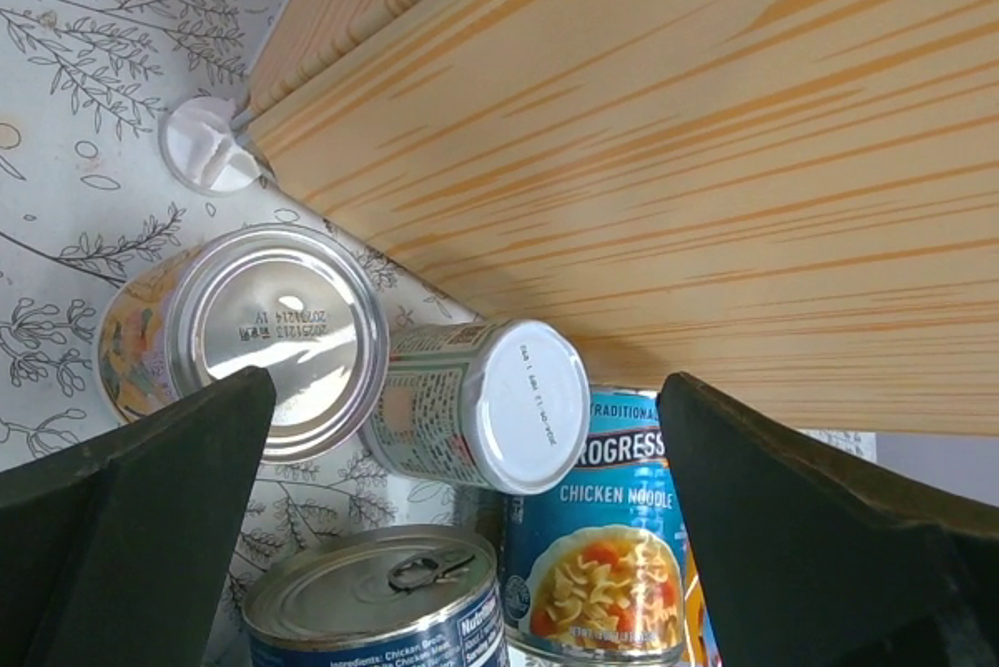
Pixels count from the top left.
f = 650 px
Tell me if the tool tip is pointed at the white cap at (527, 388) with no more than 34 millimetres of miss. Return a boolean. False
Left of the end effector or right of it, where's the tall can at (594, 546)? Right
how far do the fingers have to go forward to get to the tall can at (594, 546) About 11 millimetres
